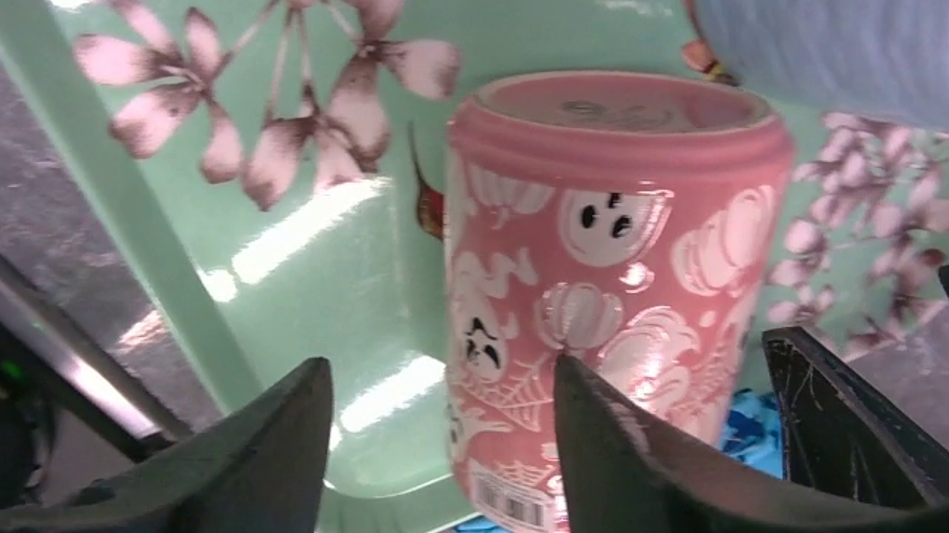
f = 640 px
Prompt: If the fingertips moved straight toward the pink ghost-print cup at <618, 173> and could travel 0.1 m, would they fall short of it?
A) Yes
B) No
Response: B

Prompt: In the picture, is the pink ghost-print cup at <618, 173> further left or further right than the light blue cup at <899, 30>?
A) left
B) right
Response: A

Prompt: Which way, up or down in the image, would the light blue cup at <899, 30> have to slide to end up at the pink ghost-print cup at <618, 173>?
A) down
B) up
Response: A

